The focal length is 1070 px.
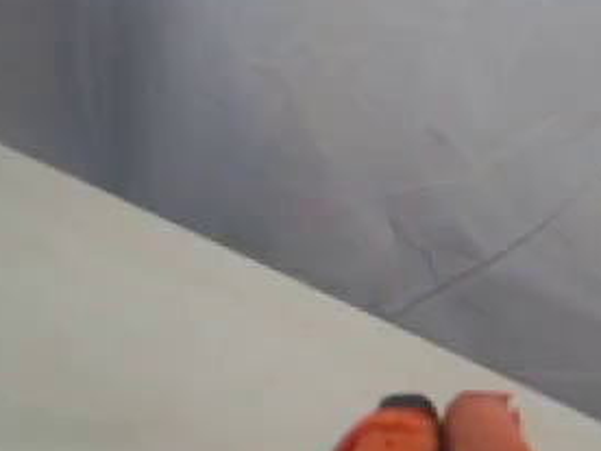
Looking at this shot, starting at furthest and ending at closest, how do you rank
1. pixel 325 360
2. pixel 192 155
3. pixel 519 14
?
pixel 192 155 > pixel 519 14 > pixel 325 360

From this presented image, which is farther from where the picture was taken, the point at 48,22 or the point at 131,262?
the point at 48,22

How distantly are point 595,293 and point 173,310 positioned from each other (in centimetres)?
38.2

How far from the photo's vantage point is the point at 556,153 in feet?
2.667

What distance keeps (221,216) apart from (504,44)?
0.905 feet

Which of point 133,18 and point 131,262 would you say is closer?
point 131,262

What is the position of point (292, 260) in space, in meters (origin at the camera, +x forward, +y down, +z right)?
(0.902, 0.029, -0.006)

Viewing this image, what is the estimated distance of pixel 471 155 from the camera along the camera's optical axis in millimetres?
828

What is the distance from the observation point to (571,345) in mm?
888

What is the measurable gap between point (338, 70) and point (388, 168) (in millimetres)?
89

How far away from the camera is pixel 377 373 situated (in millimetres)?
682

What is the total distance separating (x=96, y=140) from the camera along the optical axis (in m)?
0.900

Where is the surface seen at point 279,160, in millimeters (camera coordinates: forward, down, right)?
(865, -52, -16)

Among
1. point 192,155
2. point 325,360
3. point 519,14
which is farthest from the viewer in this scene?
point 192,155

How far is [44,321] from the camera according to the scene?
23.20 inches

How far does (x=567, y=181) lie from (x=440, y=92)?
12.3cm

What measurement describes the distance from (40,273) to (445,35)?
1.127ft

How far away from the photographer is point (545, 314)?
880 mm

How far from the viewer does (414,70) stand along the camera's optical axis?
80.5 cm

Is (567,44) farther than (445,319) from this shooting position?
No

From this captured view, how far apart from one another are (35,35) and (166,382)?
396mm

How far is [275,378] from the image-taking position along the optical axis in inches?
24.81

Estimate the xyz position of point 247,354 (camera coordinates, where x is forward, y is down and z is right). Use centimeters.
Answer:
(63.9, 7.5, -3.0)
